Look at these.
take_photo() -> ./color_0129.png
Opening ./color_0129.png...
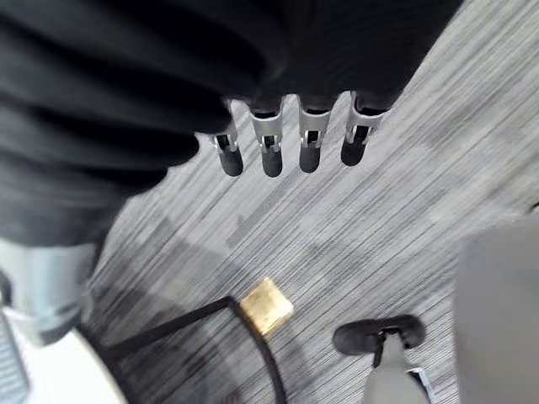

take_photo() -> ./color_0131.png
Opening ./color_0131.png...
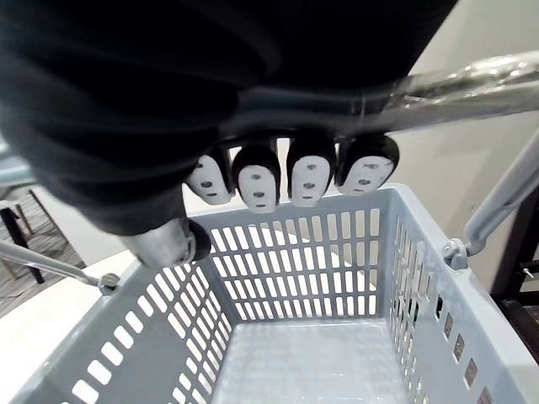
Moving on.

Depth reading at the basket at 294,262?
Roughly 30.9 centimetres.
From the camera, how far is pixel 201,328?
Roughly 27.9 centimetres.
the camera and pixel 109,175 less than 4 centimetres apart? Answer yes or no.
No.
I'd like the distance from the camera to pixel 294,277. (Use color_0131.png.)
Roughly 31.0 centimetres.
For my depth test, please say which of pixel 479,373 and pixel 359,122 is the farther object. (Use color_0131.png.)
Pixel 479,373.
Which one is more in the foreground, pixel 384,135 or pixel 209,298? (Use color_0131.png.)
Pixel 384,135.
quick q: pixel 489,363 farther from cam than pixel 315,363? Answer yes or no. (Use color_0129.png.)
No.
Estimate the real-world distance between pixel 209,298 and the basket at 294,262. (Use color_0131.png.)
Roughly 11.4 centimetres.
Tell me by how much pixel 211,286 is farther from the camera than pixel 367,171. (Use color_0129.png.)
Roughly 10.9 centimetres.
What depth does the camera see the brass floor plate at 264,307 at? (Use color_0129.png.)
Roughly 63.1 centimetres.
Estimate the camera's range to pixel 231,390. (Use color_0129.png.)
Roughly 66.3 centimetres.
